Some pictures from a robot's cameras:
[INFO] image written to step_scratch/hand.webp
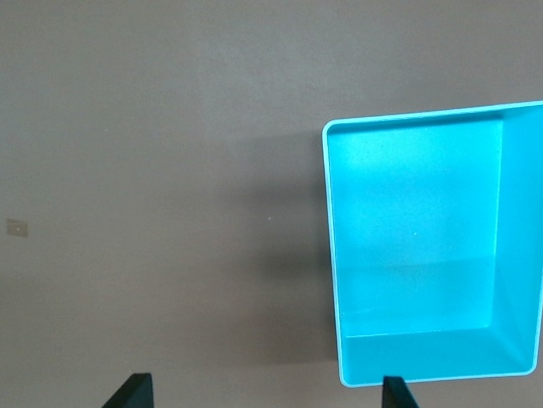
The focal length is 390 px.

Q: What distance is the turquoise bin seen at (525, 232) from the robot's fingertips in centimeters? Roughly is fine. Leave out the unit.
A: 42
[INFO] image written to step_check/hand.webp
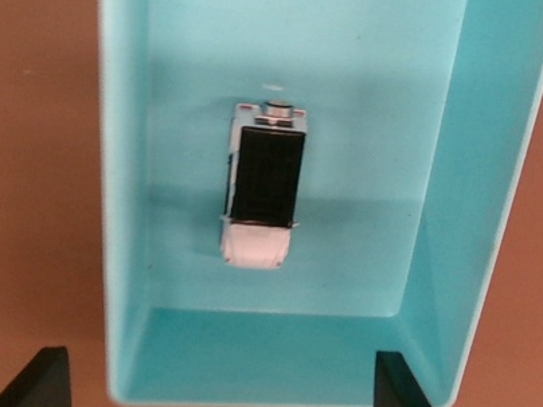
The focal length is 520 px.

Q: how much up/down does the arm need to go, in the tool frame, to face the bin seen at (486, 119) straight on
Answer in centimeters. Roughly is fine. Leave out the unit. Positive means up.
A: 8
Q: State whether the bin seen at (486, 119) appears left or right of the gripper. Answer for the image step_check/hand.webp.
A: right
